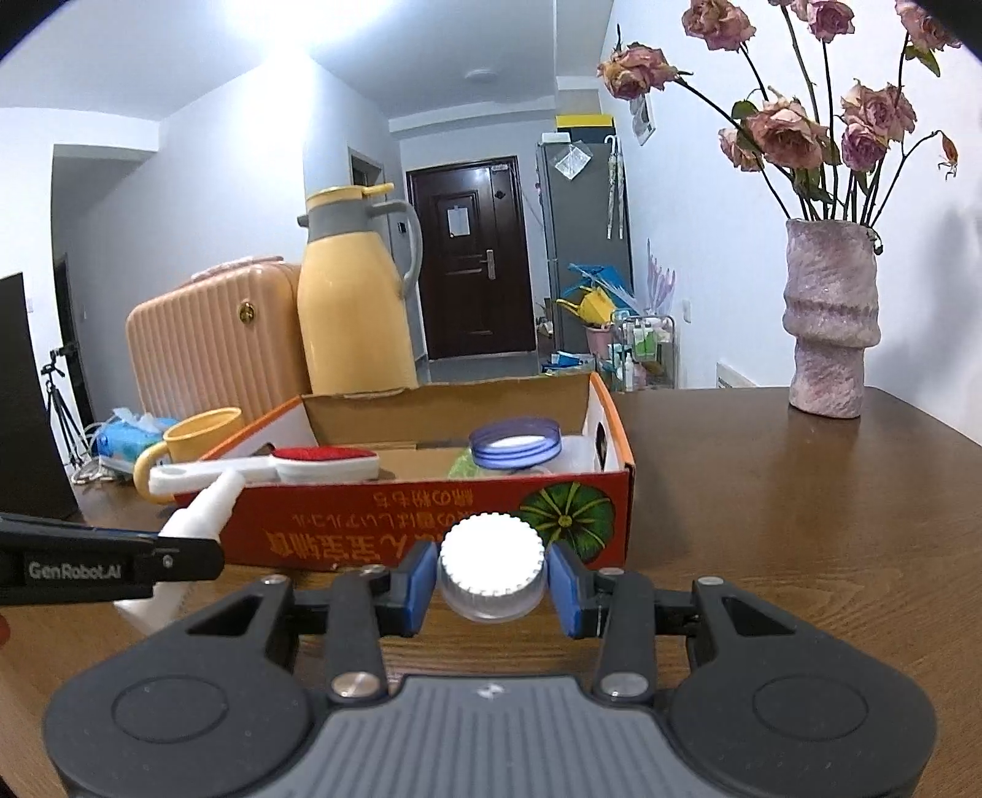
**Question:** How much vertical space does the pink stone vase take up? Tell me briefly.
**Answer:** It's 22.7 centimetres tall.

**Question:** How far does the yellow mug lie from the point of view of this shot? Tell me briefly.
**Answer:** I'd estimate 38.5 centimetres.

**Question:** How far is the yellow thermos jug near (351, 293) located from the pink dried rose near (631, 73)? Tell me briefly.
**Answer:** About 38.9 centimetres.

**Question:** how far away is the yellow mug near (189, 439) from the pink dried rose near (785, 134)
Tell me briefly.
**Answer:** ~62.3 centimetres

